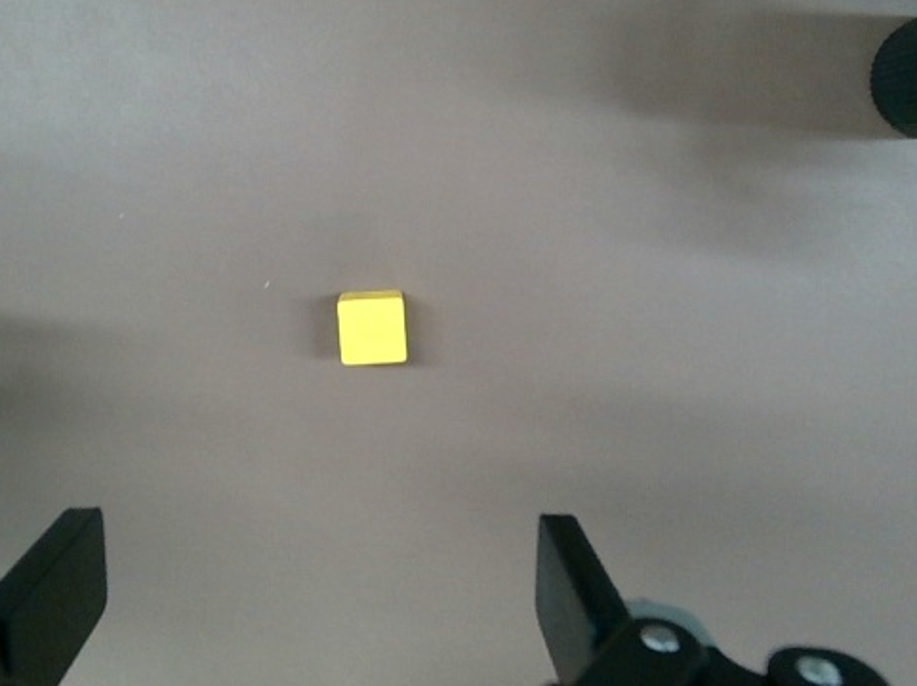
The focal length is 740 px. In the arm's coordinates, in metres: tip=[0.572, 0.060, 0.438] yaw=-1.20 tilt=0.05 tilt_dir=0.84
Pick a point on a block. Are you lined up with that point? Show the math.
Block: at (372, 328)
Going straight down, the gripper lands at: (369, 306)
Offset right in the picture ≈ 0.002 m
Offset up in the picture ≈ -0.017 m
Picture right, in the arm's axes = (cos(yaw), sin(yaw)) = (cos(-1.20), sin(-1.20)) = (0.362, -0.932)
Picture up, in the arm's axes = (-sin(yaw), cos(yaw)) = (0.932, 0.362)
Move = offset right × picture right + offset up × picture up = 0.002 × (0.362, -0.932) + (-0.017) × (0.932, 0.362) = (-0.015, -0.008) m
Goal = tip + move = (0.572, 0.060) + (-0.015, -0.008) = (0.557, 0.052) m
Distance to move = √((-0.015)² + (-0.008)²) = 0.017 m
Lined up (within 0.02 m)? 0.017 < 0.02, so yes
